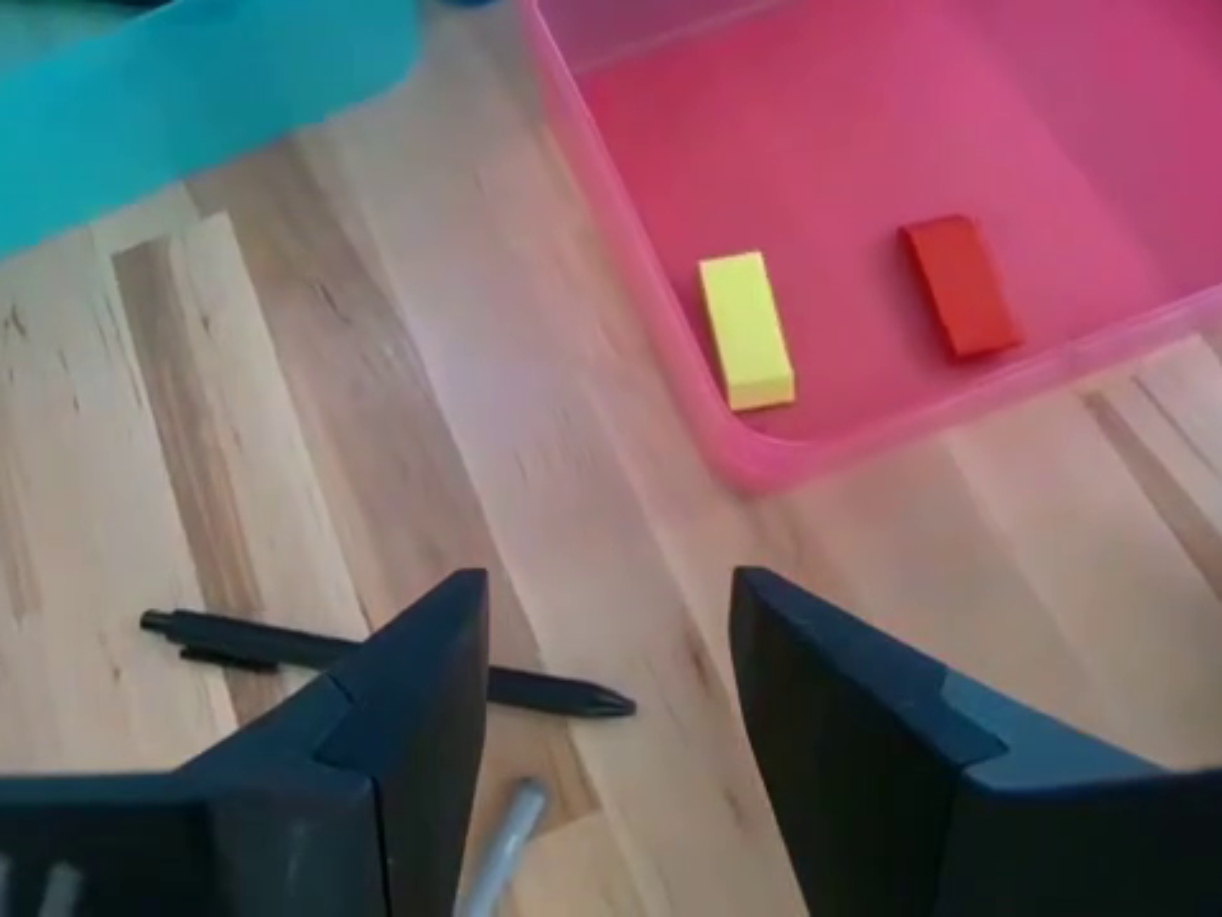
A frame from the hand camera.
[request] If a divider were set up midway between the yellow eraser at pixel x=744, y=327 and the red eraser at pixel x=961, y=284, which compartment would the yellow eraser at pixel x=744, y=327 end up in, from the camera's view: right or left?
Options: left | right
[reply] left
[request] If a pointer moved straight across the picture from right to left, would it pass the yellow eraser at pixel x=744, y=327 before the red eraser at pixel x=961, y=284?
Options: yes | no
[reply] no
